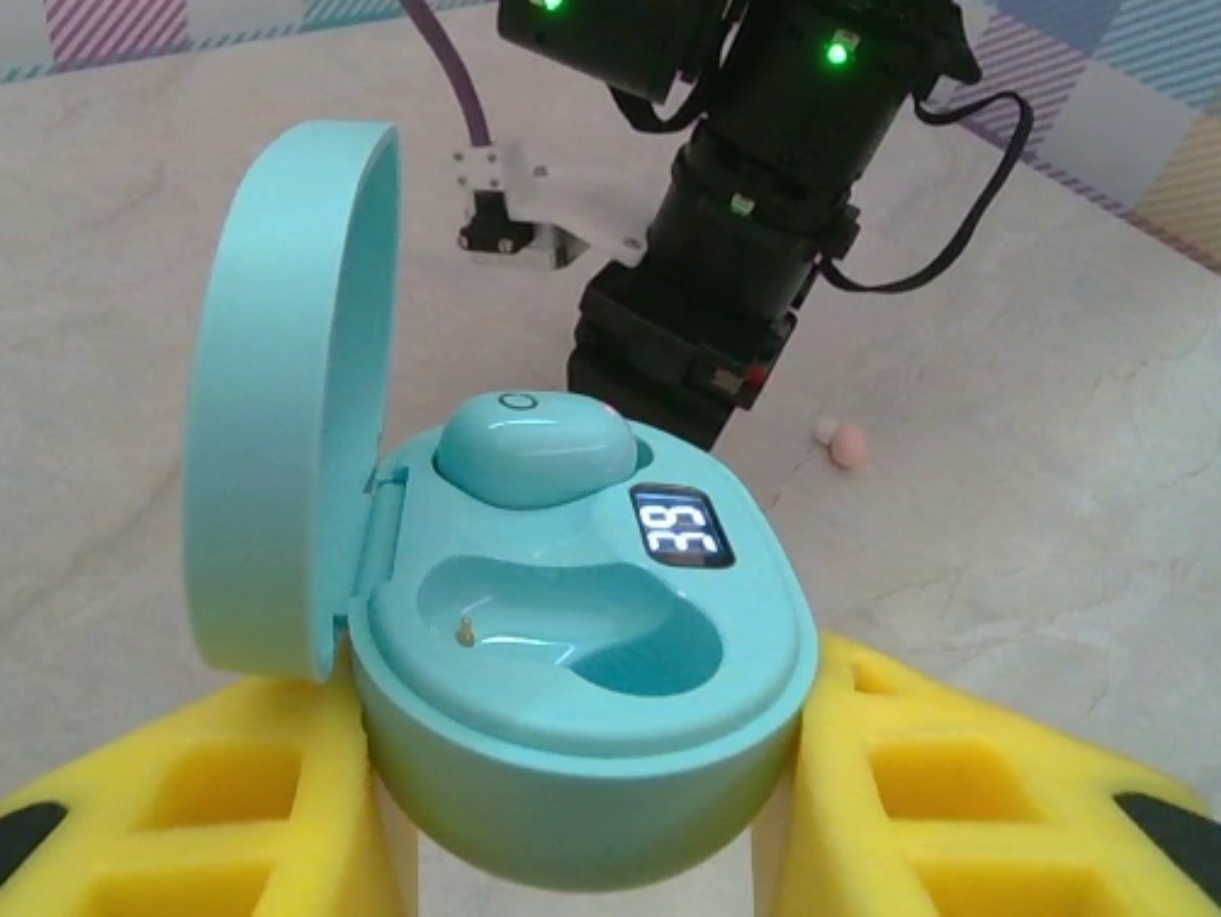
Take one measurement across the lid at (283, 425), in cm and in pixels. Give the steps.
True size: about 3.9 cm
Endpoints: (259, 673), (314, 123)
Size in the image = sqrt((314 - 259)^2 + (673 - 123)^2) = 553 px
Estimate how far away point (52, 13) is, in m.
0.579
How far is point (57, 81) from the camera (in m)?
0.564
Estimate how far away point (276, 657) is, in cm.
6.5
